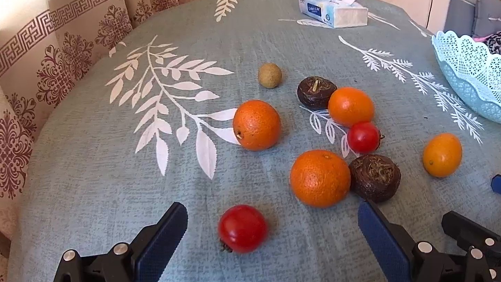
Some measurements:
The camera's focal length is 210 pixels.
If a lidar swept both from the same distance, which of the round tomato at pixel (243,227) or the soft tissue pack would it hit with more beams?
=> the soft tissue pack
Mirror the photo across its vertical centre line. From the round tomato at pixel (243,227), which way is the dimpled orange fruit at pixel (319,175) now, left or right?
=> left
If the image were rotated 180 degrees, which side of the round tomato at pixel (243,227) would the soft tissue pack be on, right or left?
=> left
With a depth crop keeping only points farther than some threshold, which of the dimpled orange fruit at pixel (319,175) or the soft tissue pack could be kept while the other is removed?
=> the soft tissue pack
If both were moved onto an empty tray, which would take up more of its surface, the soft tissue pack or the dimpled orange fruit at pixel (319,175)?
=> the soft tissue pack
